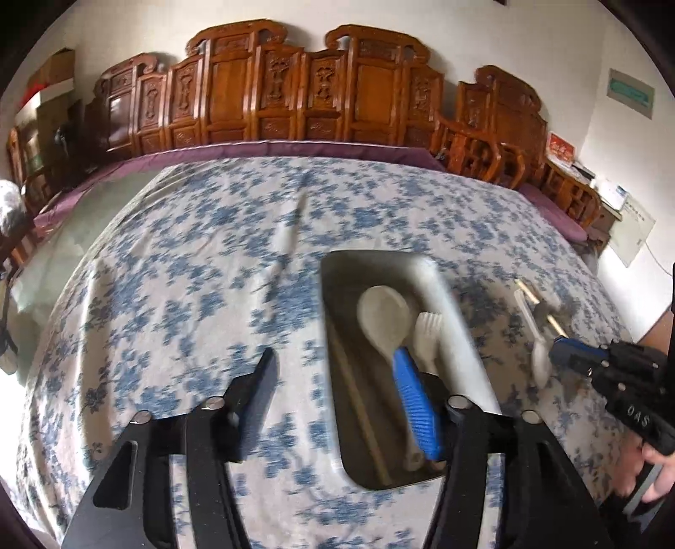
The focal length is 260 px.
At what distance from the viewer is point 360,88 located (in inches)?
37.84

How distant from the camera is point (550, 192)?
43.42 inches

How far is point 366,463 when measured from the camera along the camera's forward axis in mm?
168

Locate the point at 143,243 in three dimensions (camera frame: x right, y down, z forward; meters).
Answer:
(-0.301, -0.068, 0.317)

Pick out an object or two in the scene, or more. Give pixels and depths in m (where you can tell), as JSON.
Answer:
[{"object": "grey metal tray", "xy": [333, 338]}, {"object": "white fork", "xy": [428, 334], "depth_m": 0.241}, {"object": "blue-flowered tablecloth", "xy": [190, 296], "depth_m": 0.263}, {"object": "loose white spoon", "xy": [536, 342], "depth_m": 0.243}, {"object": "pale chopstick", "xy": [359, 401], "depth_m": 0.204}]

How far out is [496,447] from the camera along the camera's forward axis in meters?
0.060

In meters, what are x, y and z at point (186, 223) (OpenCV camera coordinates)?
(-0.243, -0.103, 0.358)

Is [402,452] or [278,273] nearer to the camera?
[402,452]

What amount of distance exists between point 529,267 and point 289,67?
124.9 centimetres

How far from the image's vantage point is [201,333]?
23.3cm

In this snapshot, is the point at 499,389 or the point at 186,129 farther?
the point at 186,129

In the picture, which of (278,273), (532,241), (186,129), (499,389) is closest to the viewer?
(499,389)

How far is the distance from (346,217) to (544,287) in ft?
1.187

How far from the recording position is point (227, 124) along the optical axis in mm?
996

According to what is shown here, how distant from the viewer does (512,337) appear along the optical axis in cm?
26.5

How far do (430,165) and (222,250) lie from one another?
0.979 metres

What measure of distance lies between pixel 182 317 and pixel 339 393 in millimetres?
180

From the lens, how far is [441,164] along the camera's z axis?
1.031 m
